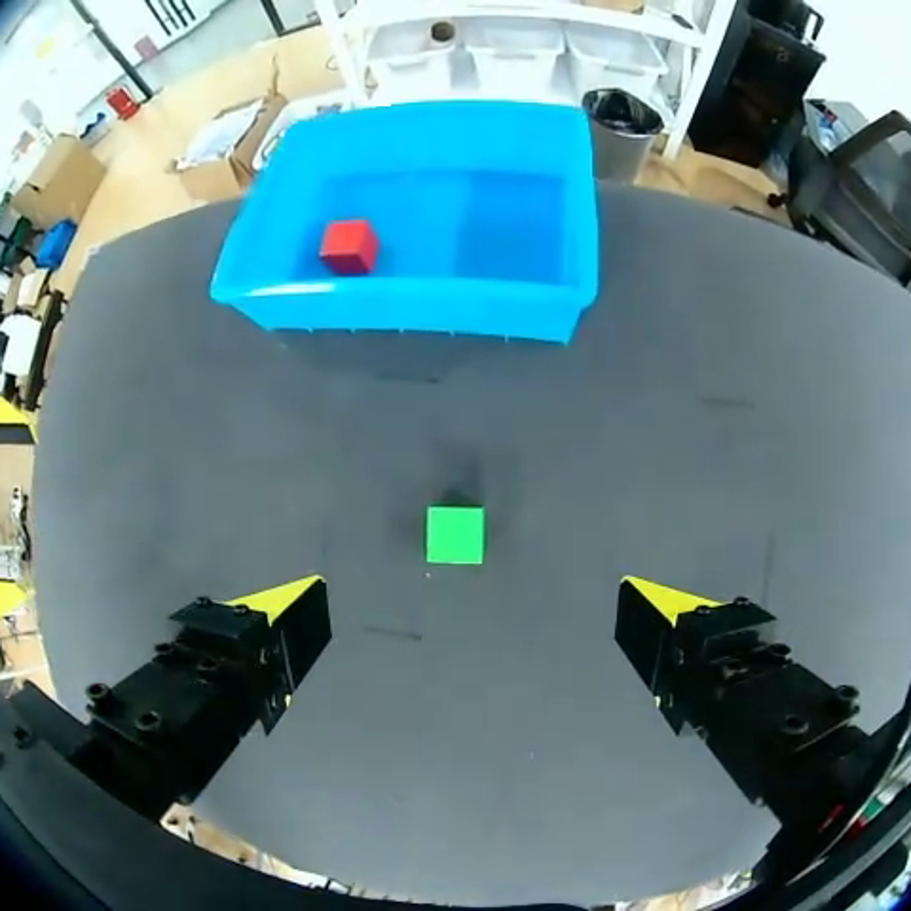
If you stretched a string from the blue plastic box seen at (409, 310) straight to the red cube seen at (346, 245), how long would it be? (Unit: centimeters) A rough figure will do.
Roughly 7 centimeters
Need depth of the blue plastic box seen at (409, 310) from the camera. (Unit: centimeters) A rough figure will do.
Roughly 22 centimeters
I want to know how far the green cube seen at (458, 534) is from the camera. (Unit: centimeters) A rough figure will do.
Roughly 20 centimeters
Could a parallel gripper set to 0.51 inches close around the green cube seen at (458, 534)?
No
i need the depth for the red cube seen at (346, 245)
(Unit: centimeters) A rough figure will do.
Roughly 23 centimeters
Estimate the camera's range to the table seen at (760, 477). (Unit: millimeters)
Roughly 225 millimeters
